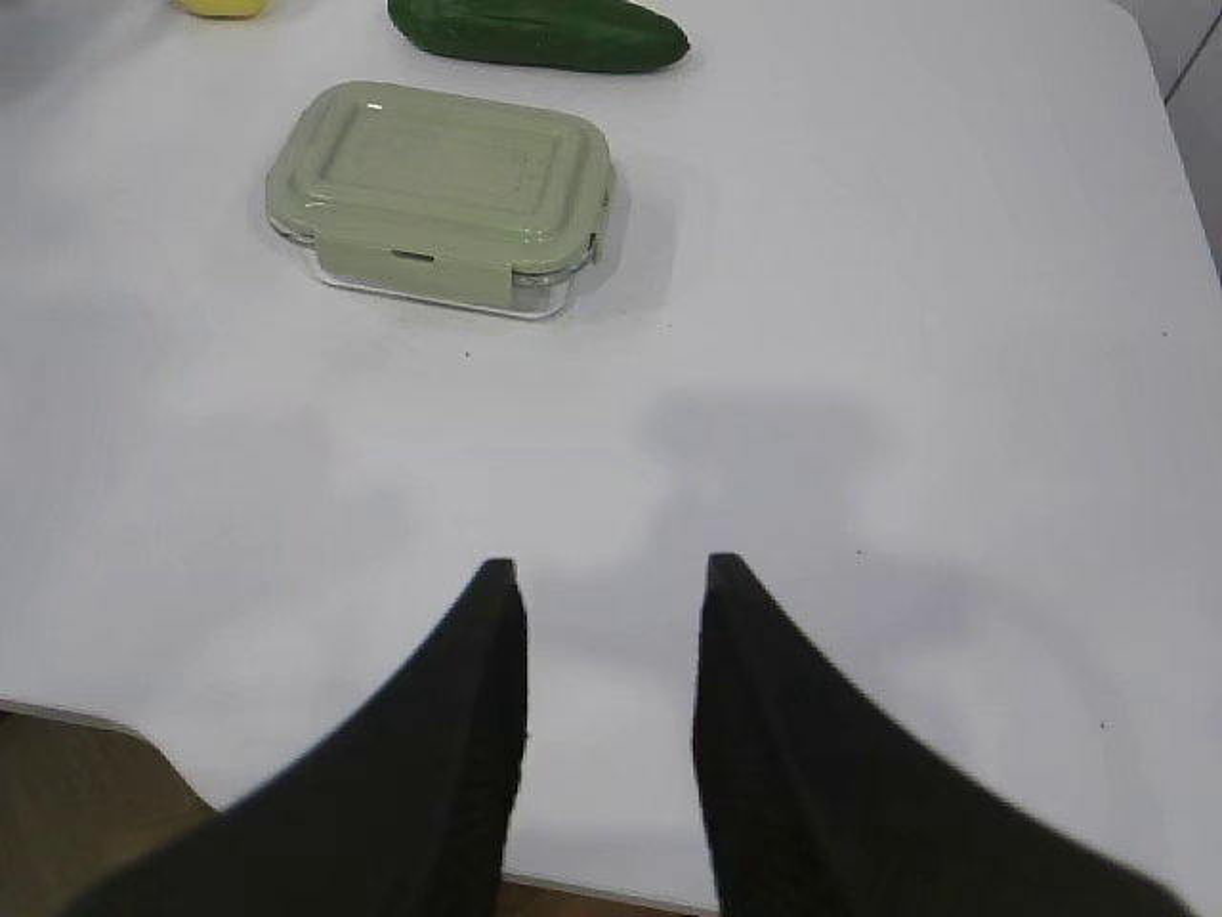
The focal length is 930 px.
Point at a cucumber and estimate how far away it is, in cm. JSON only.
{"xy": [604, 37], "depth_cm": 53.6}
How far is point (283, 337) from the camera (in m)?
0.433
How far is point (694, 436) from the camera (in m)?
0.416
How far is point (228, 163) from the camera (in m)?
0.496
